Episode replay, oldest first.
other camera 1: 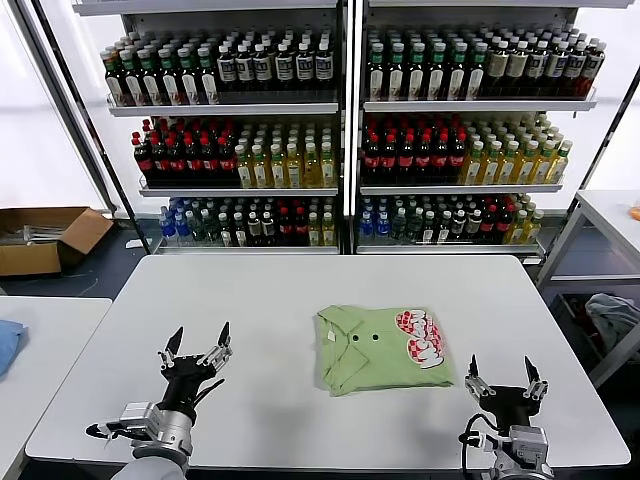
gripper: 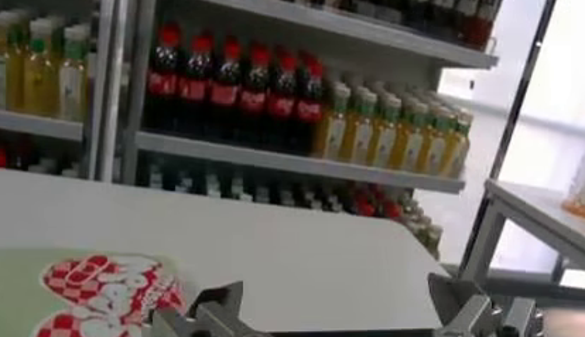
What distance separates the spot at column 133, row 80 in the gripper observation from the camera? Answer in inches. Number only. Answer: 42.1
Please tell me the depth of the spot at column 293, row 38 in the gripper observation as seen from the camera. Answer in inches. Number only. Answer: 57.0
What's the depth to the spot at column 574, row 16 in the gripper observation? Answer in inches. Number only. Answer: 74.6
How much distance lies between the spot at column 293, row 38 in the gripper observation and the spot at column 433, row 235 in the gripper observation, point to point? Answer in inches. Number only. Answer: 28.4
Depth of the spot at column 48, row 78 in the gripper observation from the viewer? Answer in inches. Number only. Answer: 42.2
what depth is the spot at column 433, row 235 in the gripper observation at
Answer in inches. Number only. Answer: 52.0
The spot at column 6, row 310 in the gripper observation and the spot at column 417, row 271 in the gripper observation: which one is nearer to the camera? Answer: spot at column 6, row 310 in the gripper observation
